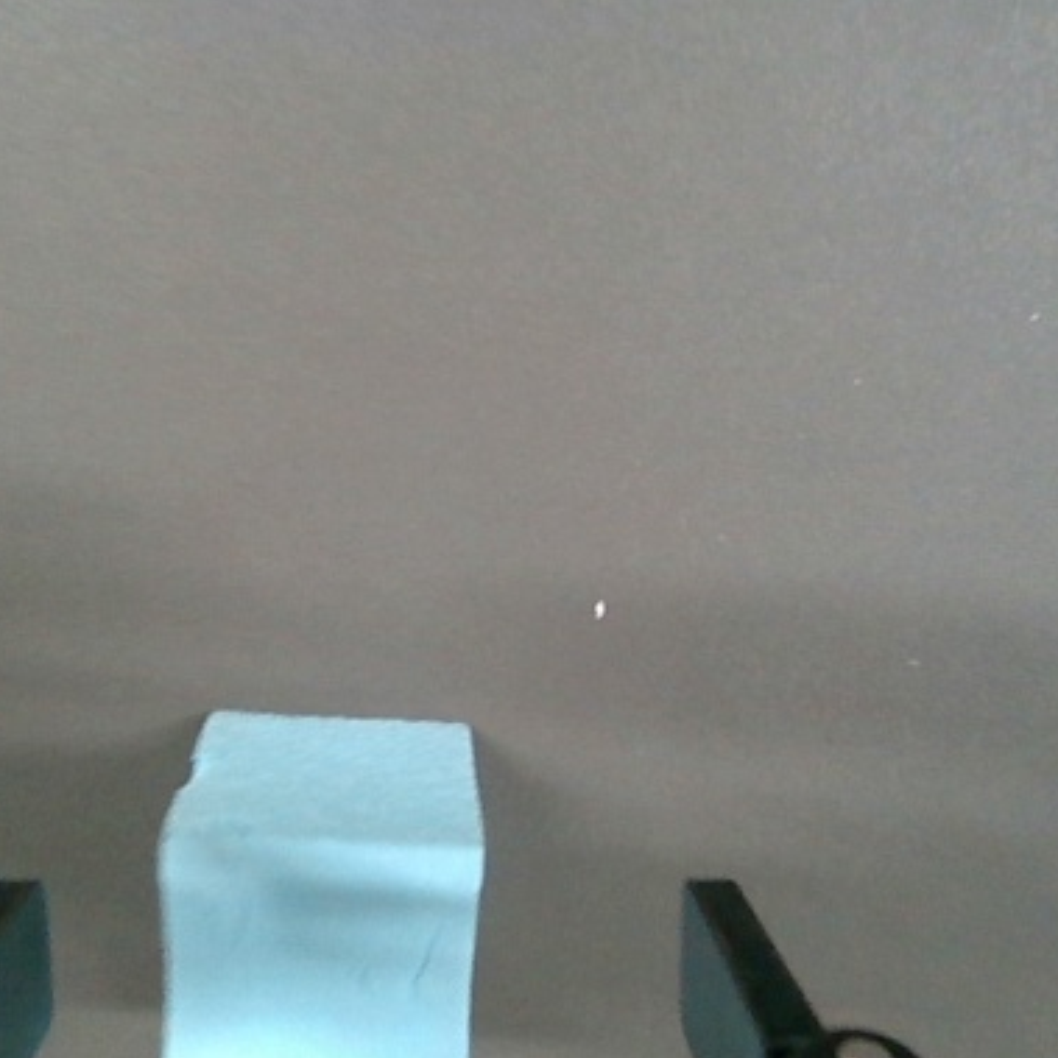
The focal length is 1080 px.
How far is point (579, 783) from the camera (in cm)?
25.3
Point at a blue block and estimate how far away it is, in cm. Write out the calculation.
Pixel: (325, 838)
Endpoints: (165, 921), (472, 934)
Span in the image = √((472 - 165)² + (934 - 921)²) = 307 px
Actual span ≈ 5.5 cm
Distance = focal length × actual span / span in the image = 1080 × 5.5 / 307 = 19.3 cm
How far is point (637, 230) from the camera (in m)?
0.23
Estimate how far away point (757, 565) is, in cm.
24.3
